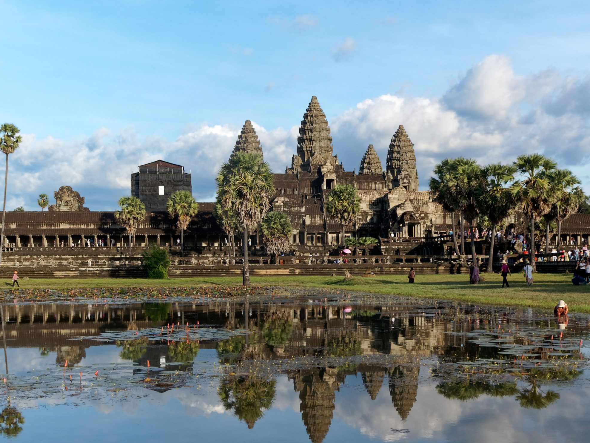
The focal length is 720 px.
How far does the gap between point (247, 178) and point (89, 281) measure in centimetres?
1338

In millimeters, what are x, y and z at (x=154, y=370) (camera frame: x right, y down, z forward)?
(-2592, 2746, 13223)

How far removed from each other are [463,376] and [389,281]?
3390 centimetres

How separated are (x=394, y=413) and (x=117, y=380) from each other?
5.02 metres

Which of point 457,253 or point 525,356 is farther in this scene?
point 457,253

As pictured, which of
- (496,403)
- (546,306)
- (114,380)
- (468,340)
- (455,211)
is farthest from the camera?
(455,211)

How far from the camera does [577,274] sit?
36.7 meters

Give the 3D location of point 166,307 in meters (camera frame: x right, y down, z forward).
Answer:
(-5.05, 3.35, 28.09)

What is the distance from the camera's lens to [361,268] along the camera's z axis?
57347 millimetres

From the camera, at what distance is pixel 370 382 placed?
38.9 ft

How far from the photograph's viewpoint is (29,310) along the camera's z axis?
2693 centimetres

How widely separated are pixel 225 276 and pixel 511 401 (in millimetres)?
46321

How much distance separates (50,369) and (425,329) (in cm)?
987

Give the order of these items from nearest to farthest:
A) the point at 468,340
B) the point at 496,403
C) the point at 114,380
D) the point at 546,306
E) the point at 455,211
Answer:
the point at 496,403, the point at 114,380, the point at 468,340, the point at 546,306, the point at 455,211

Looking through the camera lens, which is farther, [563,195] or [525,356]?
[563,195]

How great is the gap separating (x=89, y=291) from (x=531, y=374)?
30.4 metres

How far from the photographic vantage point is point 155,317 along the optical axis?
23699 mm

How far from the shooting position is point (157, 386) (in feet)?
38.4

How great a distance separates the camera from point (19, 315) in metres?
25.0

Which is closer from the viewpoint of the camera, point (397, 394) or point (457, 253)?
point (397, 394)

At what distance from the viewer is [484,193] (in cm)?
5585

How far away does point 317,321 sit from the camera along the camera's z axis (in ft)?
71.5

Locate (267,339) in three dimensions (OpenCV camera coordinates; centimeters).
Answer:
(-67, 287, 1738)
